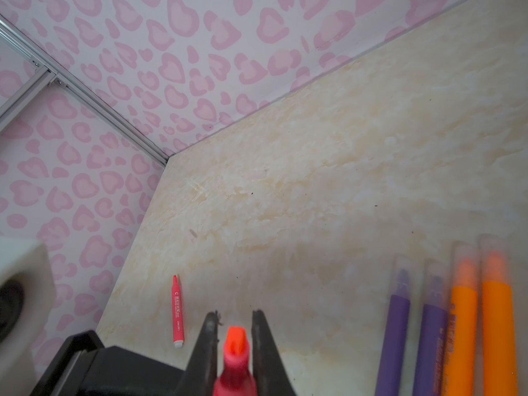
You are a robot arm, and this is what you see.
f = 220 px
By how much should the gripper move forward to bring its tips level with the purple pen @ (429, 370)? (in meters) Approx. 0.035 m.
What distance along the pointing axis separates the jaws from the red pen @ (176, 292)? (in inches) Approx. 9.2 in.
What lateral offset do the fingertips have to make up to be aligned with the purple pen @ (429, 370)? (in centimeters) Right by 15.6 cm.
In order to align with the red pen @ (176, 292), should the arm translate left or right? Left.
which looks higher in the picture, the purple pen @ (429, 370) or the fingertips The fingertips.
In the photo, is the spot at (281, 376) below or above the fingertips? Below.
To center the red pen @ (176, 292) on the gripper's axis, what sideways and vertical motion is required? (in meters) Left by 0.101 m, down by 0.242 m.
